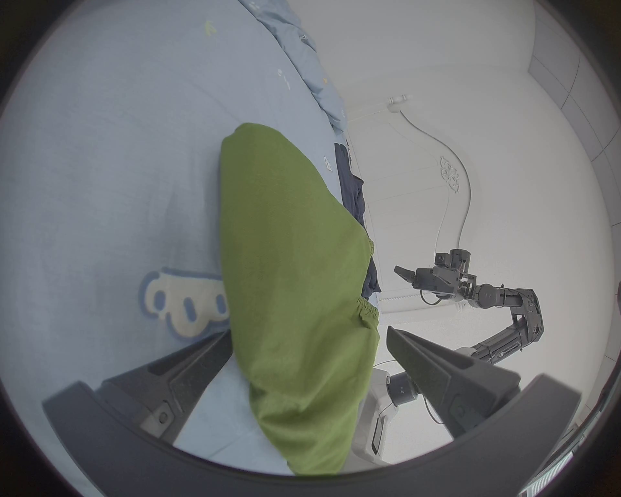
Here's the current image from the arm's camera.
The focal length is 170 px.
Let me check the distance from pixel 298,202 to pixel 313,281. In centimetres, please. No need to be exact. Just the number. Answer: 5
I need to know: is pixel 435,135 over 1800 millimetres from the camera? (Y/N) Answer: N.
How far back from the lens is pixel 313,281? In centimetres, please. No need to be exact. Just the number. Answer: 10
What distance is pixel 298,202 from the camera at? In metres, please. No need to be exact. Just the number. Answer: 0.09
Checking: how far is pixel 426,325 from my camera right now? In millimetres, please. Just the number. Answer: 690
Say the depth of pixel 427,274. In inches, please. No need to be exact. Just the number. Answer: 13
